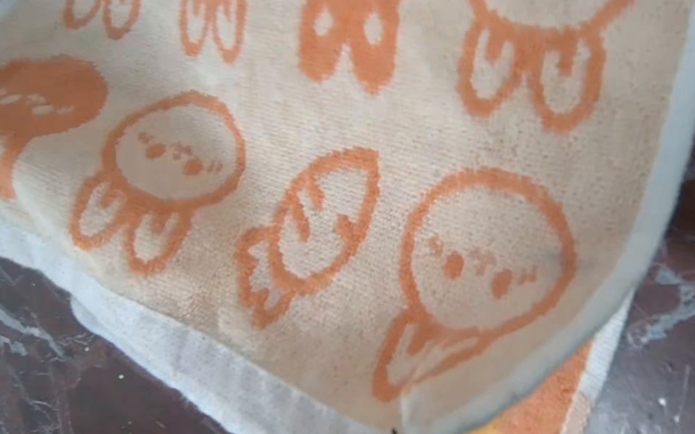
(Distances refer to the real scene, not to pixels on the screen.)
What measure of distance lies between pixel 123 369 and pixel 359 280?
0.602 feet

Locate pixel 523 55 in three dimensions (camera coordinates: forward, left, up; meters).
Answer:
(0.120, -0.046, 0.039)

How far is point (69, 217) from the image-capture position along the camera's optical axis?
173mm

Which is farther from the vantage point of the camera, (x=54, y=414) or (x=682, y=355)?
(x=54, y=414)

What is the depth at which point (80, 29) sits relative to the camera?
20.6 cm

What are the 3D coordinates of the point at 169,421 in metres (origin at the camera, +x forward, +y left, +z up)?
(0.262, 0.087, -0.094)

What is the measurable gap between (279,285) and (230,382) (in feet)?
0.098

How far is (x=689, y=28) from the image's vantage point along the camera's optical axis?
101mm

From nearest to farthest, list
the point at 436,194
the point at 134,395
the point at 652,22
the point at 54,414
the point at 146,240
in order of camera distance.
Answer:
the point at 652,22, the point at 436,194, the point at 146,240, the point at 134,395, the point at 54,414

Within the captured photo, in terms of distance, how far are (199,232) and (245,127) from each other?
0.121ft

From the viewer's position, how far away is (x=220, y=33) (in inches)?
6.90

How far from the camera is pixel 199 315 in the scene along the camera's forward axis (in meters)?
0.161

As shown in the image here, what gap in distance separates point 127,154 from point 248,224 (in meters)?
0.051

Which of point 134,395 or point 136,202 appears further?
point 134,395

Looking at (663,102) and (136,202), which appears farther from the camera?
(136,202)

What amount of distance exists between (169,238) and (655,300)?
0.147m

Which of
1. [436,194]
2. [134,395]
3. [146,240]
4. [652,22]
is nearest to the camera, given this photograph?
[652,22]

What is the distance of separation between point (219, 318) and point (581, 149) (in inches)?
4.58

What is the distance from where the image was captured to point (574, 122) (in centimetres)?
11.6

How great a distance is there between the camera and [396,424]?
0.120m

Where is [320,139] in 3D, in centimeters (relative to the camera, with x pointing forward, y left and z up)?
(15.8, 0.8, 2.4)

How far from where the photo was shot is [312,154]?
0.160m

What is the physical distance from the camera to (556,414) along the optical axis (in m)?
0.143
